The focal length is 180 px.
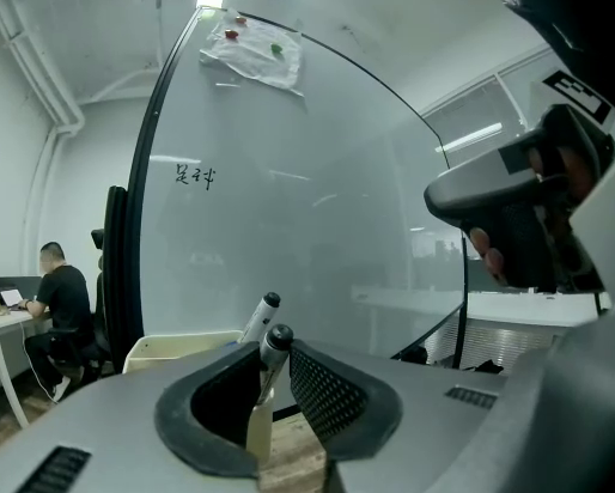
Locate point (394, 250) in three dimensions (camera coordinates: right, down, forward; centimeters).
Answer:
(19.5, 0.8, 39.6)

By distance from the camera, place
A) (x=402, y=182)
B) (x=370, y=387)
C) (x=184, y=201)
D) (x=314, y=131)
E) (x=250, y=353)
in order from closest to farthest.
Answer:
(x=370, y=387) → (x=250, y=353) → (x=184, y=201) → (x=314, y=131) → (x=402, y=182)

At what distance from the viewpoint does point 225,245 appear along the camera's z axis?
0.198 metres

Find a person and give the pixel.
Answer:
[61,299]

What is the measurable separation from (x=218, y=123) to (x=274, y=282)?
0.235m

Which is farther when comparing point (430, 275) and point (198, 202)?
point (430, 275)

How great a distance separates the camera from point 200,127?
0.190m

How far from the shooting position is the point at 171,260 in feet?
0.530

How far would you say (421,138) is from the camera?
2.138ft

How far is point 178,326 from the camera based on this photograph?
15.7 cm

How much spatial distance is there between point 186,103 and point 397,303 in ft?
1.779

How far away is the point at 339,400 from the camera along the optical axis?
0.065 m

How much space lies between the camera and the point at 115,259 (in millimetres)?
120

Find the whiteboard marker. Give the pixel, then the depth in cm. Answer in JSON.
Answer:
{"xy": [275, 342], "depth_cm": 9.8}

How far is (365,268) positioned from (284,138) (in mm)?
265

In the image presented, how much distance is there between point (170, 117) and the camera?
167mm

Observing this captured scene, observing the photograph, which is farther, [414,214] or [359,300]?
[414,214]

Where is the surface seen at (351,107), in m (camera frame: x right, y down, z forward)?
(0.117, -0.338, 0.383)

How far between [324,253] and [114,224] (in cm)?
27.5
